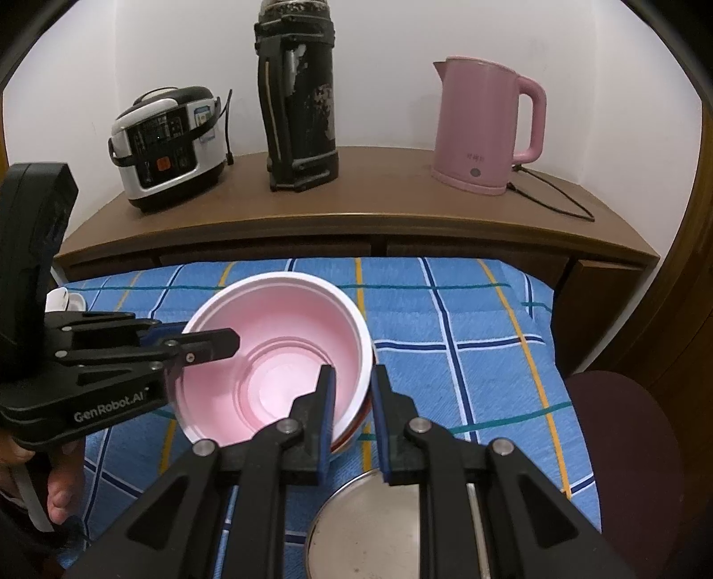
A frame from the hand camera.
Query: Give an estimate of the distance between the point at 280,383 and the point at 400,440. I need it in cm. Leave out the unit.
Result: 12.3
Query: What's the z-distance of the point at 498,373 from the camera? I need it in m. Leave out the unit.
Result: 0.214
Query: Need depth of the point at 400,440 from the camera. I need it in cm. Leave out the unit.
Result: 7.7
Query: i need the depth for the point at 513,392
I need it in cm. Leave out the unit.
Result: 20.0
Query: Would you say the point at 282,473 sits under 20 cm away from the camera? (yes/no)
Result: Yes.
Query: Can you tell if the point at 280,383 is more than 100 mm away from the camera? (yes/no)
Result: Yes.
